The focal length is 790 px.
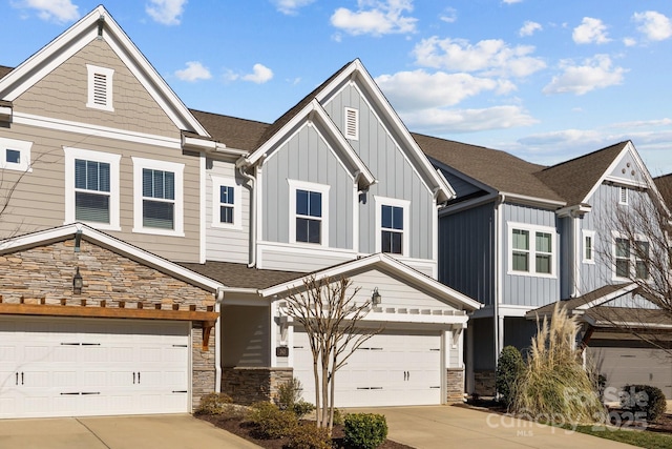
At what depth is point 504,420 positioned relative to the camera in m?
18.3

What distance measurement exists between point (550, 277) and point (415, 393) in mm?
7416

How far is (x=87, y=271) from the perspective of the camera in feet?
53.0

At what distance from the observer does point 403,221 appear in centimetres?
2284

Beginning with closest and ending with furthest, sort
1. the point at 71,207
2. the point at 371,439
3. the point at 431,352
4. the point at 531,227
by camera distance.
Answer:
the point at 371,439, the point at 71,207, the point at 431,352, the point at 531,227

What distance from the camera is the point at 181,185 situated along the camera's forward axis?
62.6 ft

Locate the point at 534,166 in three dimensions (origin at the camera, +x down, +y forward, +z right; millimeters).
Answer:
(-2227, 30359, 7673)

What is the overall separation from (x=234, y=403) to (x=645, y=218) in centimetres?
1078

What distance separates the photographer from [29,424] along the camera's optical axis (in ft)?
48.8

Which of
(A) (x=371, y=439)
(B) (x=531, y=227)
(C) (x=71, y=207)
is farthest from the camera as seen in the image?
(B) (x=531, y=227)

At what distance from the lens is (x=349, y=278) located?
1948 centimetres

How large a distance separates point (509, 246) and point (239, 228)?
9043mm

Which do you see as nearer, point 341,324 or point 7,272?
point 7,272

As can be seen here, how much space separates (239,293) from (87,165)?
14.8 ft

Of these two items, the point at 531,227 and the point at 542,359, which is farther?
the point at 531,227

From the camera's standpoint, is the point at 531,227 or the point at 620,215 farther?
the point at 531,227

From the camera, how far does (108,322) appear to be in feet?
54.3

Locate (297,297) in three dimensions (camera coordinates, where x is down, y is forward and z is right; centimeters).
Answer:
(171, 1861, -91)

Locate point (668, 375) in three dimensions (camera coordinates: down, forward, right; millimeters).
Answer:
(4954, 25797, 10890)

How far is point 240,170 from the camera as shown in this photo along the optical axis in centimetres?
2017

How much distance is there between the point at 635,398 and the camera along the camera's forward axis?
20.3 m

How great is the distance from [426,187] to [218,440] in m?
11.6

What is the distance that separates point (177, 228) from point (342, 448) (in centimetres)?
758
